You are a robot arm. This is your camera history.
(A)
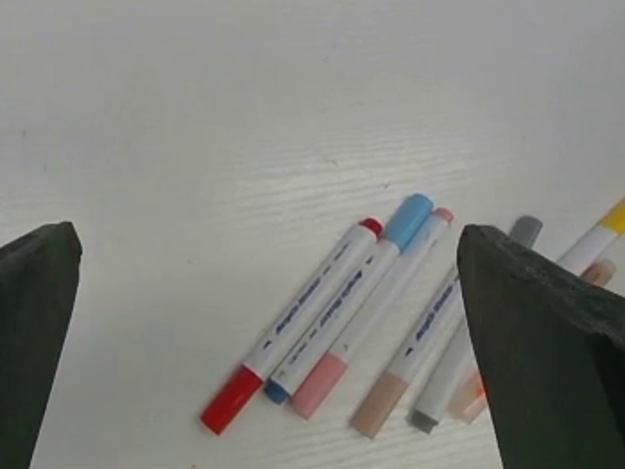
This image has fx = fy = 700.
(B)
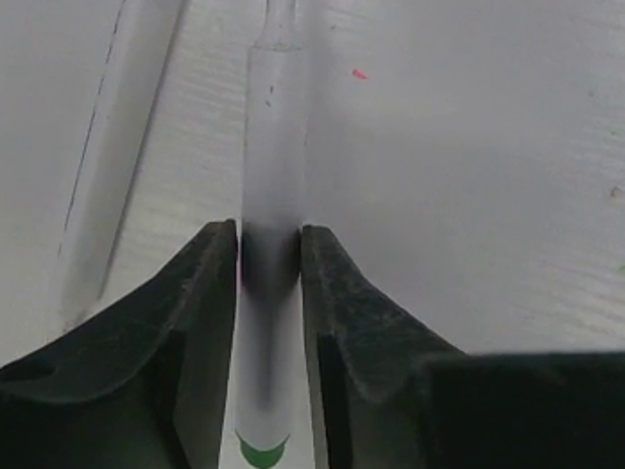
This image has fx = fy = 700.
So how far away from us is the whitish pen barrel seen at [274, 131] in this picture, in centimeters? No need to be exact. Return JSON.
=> {"value_cm": 15}
